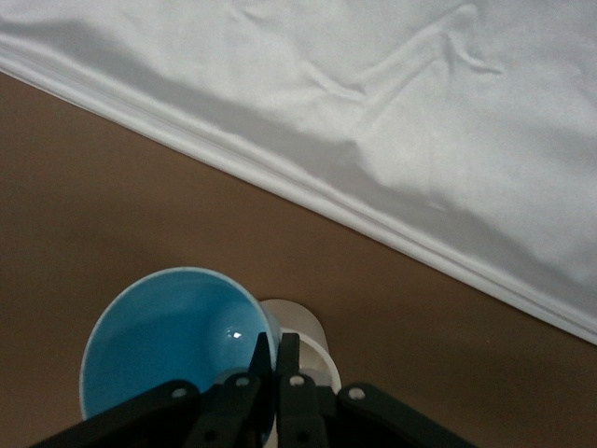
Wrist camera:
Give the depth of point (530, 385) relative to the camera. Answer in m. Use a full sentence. Looking through the camera, point (530, 385) is about 0.325 m away.
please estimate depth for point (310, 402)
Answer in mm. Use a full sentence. Point (310, 402) appears at a camera distance of 104 mm.
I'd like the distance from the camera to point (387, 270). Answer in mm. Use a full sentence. The camera sees point (387, 270) at a depth of 317 mm.
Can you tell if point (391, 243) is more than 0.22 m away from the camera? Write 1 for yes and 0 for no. 1
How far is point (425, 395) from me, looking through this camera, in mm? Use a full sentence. The distance from the camera to point (425, 395) is 326 mm.
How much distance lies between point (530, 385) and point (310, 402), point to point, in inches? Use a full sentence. A string stretched from point (530, 385) to point (310, 402) would measure 12.4 in.
